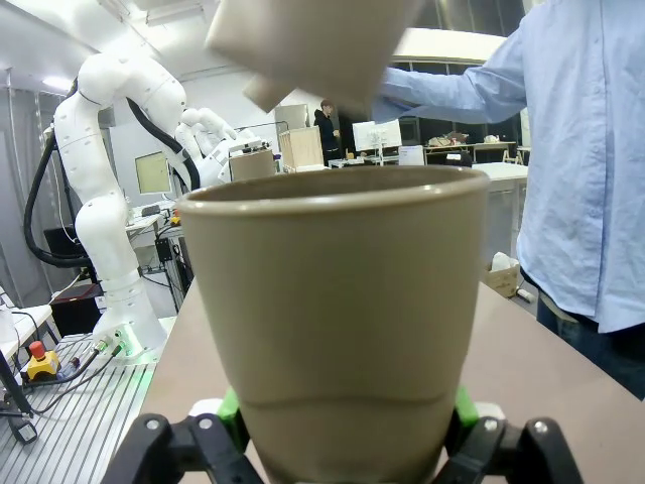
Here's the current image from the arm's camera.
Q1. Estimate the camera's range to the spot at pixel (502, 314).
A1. About 0.466 m.

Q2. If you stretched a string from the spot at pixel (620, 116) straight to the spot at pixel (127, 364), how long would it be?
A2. About 1.075 m.

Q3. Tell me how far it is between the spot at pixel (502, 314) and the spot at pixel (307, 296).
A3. About 0.483 m.

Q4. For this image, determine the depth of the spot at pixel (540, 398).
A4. About 0.308 m.

